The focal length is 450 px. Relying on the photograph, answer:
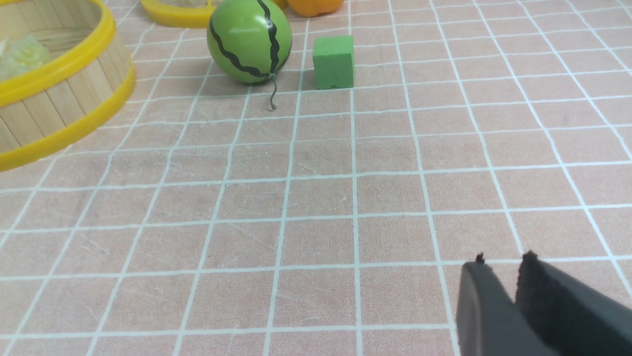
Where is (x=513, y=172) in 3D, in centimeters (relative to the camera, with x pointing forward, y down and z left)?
(31.6, -1.0, -13.2)

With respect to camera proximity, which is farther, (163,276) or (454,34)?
(454,34)

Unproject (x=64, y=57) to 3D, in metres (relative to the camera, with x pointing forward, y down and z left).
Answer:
(0.361, -0.104, 0.209)

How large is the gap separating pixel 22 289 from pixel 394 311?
0.23m

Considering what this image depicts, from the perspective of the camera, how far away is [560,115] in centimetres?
35.7

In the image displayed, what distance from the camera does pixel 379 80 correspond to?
41.9cm

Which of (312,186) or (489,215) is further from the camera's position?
(312,186)

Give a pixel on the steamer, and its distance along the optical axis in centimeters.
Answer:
[59, 108], 36.9 centimeters

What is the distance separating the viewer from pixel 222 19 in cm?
38.5

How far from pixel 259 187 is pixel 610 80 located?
31.2 cm

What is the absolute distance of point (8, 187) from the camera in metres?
0.35

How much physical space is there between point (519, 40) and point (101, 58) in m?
0.39

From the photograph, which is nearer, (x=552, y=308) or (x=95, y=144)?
(x=552, y=308)

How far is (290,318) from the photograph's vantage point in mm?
248

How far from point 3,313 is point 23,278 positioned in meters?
0.03

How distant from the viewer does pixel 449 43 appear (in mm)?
457

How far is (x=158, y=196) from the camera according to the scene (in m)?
0.33

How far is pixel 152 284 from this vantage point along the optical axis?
273 mm
